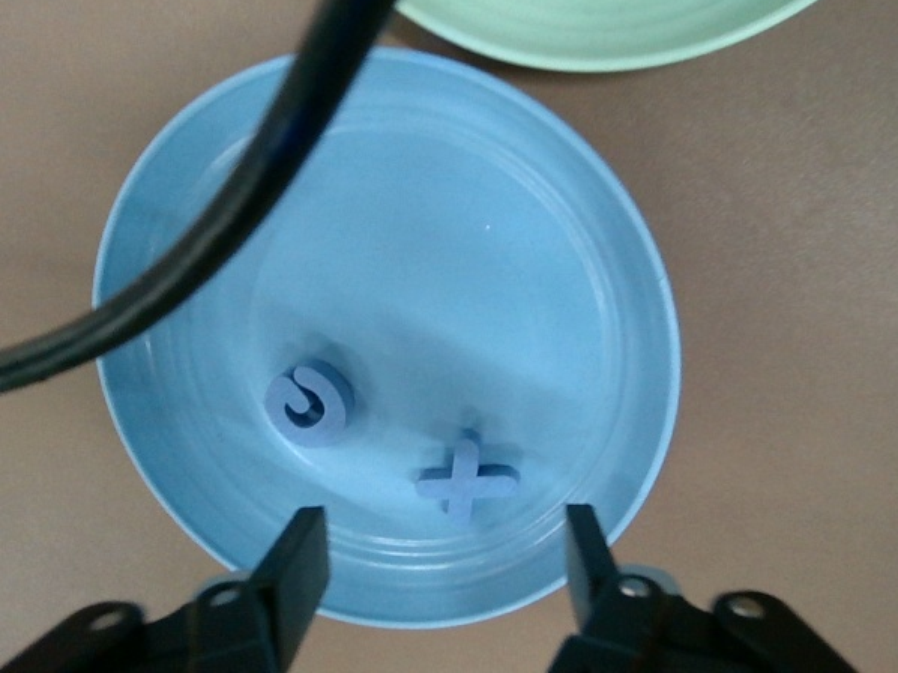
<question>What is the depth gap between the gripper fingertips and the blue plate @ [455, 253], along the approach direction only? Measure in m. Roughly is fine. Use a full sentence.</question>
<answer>Along the tool axis, the blue plate @ [455, 253] sits beyond the tool tip by 0.05 metres.</answer>
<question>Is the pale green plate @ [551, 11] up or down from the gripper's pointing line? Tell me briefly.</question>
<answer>The gripper should go up.</answer>
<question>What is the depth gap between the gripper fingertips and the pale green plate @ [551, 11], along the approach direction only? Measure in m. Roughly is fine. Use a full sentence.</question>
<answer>Along the tool axis, the pale green plate @ [551, 11] sits beyond the tool tip by 0.03 metres.</answer>
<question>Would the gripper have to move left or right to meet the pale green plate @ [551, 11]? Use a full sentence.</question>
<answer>To reach the pale green plate @ [551, 11], the hand has to go right.</answer>
